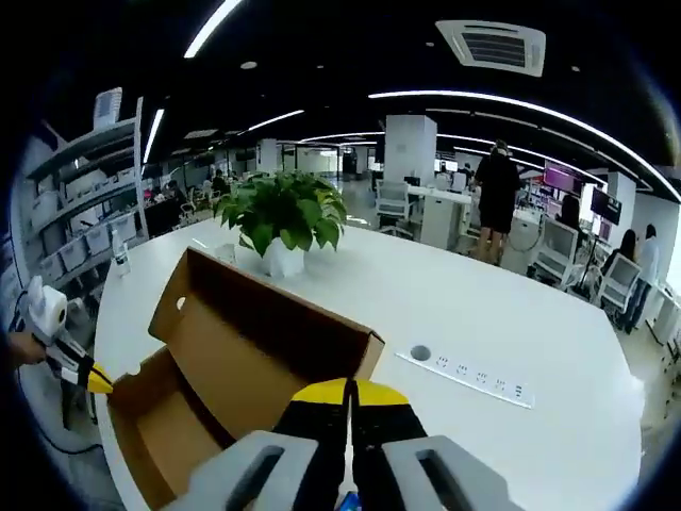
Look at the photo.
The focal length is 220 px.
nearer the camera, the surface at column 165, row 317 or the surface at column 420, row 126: the surface at column 165, row 317
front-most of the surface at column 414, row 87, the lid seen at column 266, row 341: the lid seen at column 266, row 341
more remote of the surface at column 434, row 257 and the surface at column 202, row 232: the surface at column 202, row 232
